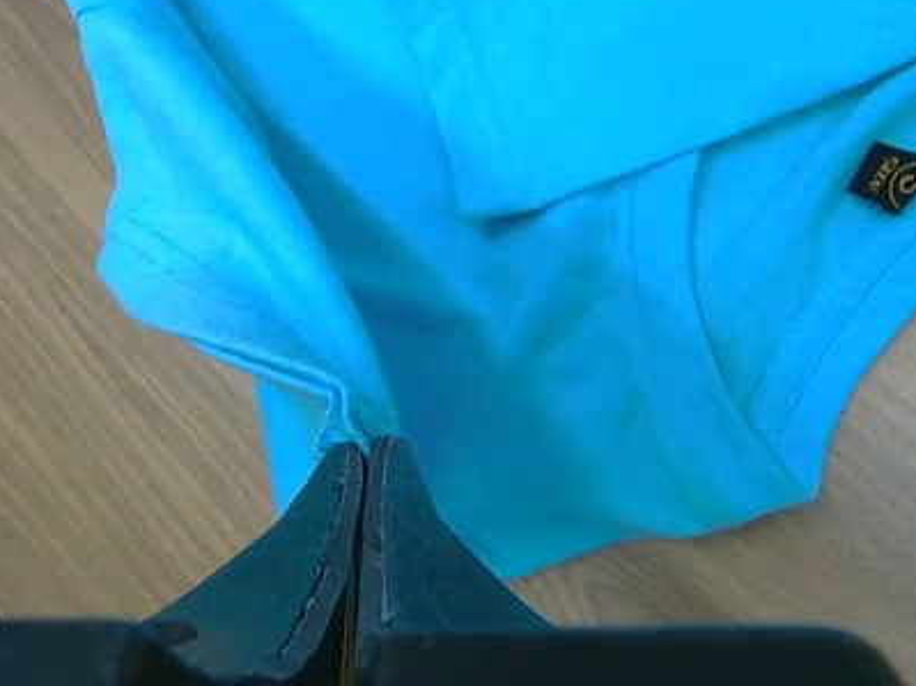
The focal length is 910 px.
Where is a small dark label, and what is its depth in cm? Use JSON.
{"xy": [891, 175], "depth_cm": 22.8}
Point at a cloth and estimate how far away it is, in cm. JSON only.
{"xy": [499, 90], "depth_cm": 27.0}
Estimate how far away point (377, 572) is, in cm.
9.0
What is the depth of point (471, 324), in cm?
26.8
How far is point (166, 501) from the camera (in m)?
0.33
